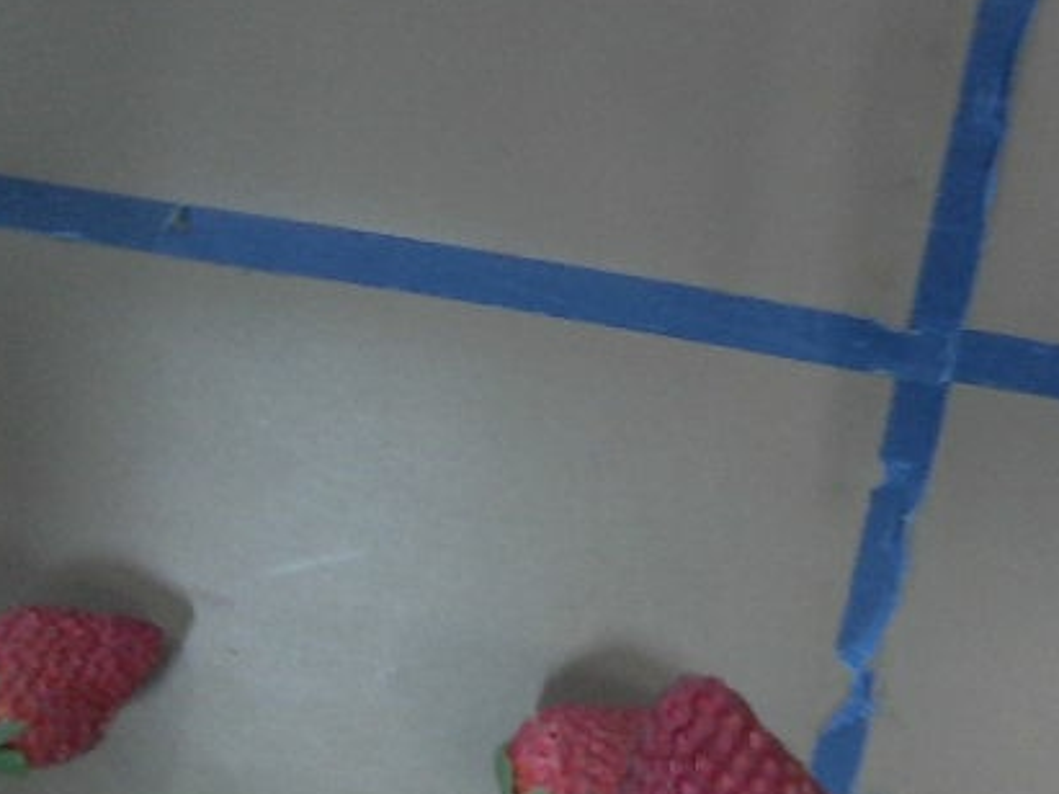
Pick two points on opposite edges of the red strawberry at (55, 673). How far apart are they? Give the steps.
True span ≈ 2.8 cm
Endpoints: (55, 609), (55, 761)
Span in pixels = 761 − 609 = 152 px
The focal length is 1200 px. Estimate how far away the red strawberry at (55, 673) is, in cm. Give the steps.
Distance = focal length × true span / span in pixels = 1200 × 2.8 / 152 = 22.1 cm
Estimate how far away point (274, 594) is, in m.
0.237
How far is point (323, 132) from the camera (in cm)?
21.1
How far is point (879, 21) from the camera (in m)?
0.199
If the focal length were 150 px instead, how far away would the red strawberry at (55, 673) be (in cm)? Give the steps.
Distance = focal length × true span / span in pixels = 150 × 2.8 / 152 = 2.8 cm
